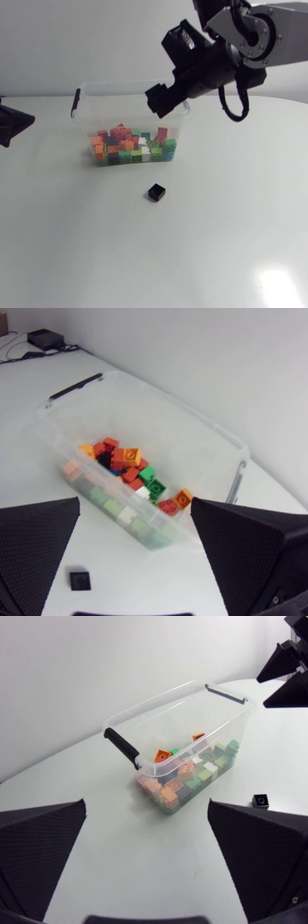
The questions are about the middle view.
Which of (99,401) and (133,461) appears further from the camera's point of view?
(133,461)

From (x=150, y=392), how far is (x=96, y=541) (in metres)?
0.275

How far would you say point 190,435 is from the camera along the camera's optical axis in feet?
1.057

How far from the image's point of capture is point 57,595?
0.765 feet

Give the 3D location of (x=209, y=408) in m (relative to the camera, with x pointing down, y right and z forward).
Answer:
(-0.163, 0.173, 0.571)

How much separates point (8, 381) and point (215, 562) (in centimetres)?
77.9

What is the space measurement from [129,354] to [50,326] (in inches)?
26.28

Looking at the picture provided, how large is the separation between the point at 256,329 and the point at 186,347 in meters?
0.218

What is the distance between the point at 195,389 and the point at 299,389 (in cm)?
31.8

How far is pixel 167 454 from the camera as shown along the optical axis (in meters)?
0.370

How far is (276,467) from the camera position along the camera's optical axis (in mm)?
516

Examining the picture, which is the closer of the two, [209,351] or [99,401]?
[99,401]

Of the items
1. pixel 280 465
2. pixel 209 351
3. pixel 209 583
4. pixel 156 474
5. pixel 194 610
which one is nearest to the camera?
pixel 194 610

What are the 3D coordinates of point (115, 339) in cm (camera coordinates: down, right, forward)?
(-47.0, -13.8, 62.9)

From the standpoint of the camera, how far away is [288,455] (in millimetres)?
470

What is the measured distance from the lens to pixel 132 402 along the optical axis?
34.5 cm

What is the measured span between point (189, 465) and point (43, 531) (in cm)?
30.9

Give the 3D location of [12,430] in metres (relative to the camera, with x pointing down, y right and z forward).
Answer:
(-0.079, -0.362, 0.399)

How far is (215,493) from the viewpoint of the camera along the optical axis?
31.3 cm

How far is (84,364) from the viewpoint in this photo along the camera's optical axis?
669mm

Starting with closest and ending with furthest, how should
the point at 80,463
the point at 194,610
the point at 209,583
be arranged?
1. the point at 80,463
2. the point at 194,610
3. the point at 209,583

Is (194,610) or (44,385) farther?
(44,385)

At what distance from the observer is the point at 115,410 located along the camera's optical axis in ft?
1.228
